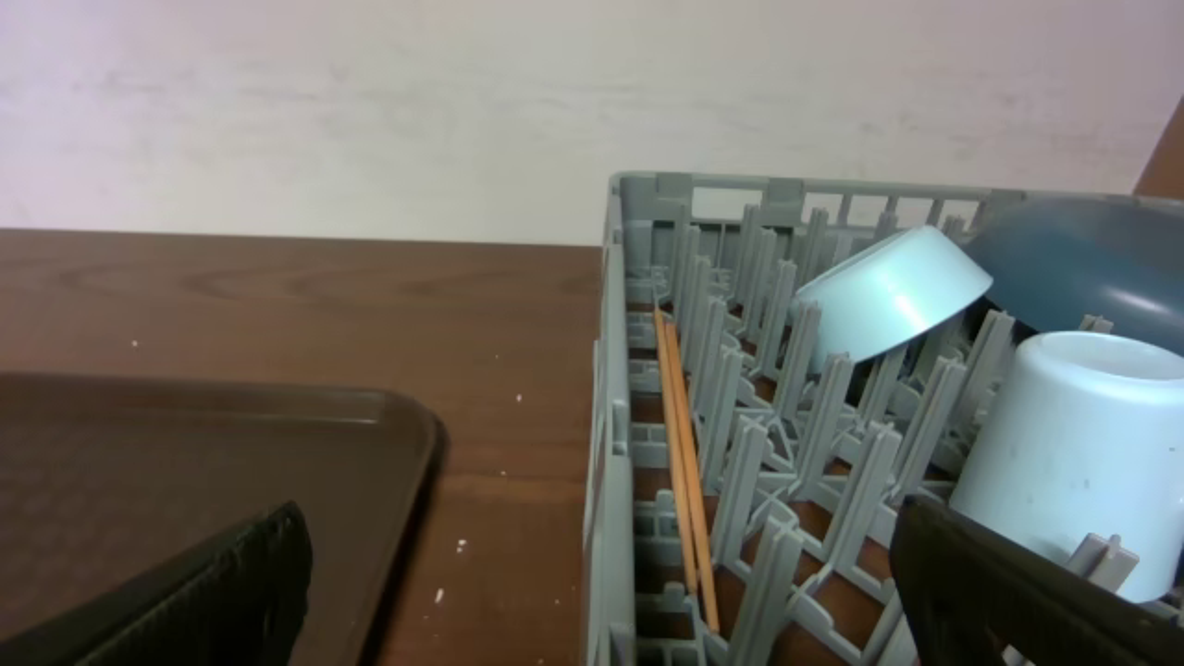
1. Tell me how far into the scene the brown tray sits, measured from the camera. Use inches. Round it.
13
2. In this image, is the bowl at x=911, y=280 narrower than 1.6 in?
Nope.
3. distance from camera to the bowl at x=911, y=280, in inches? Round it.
13
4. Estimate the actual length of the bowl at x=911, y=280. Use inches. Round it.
4
